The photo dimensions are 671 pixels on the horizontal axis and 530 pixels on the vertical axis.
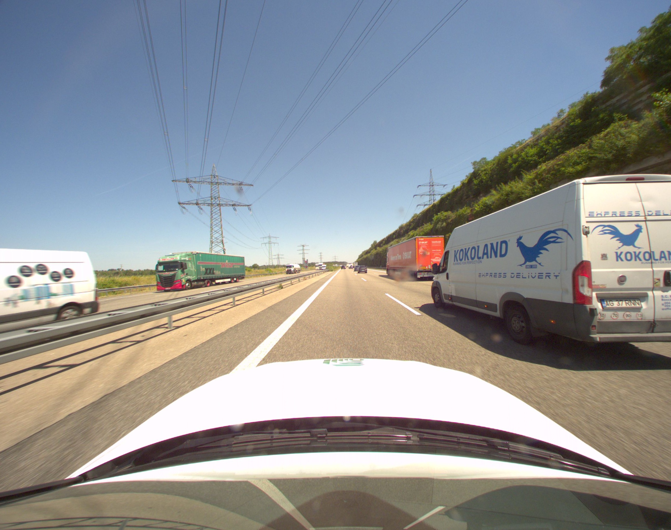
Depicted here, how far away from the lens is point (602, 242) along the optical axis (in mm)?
3169

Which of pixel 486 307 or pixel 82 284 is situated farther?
pixel 82 284

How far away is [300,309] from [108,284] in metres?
7.15

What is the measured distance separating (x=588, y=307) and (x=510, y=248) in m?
1.82

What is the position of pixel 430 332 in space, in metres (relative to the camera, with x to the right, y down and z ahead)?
(2.01, 1.51, 5.61)

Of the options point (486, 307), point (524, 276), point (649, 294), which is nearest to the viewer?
point (649, 294)

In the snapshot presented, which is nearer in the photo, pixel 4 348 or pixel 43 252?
pixel 4 348

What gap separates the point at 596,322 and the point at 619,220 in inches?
50.0

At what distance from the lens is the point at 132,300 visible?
10.2 meters

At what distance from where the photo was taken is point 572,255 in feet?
11.7

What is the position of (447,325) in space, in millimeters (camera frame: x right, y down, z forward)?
(2657, 1511, 6218)

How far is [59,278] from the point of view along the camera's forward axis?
7671 millimetres

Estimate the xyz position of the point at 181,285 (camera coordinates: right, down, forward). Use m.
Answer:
(-16.22, 2.22, 25.74)

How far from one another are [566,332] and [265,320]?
648 centimetres

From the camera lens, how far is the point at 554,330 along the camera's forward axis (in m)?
3.96

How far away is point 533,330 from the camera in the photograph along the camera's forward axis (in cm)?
457

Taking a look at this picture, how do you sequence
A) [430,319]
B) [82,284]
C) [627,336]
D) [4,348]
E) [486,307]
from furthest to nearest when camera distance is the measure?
[82,284] > [430,319] > [486,307] > [4,348] > [627,336]

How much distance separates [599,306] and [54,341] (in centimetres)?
757

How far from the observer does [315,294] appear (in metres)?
13.7

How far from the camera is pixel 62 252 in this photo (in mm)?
8032

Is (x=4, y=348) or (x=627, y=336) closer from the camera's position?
(x=627, y=336)

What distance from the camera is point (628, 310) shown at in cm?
287

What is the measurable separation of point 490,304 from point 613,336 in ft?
8.37
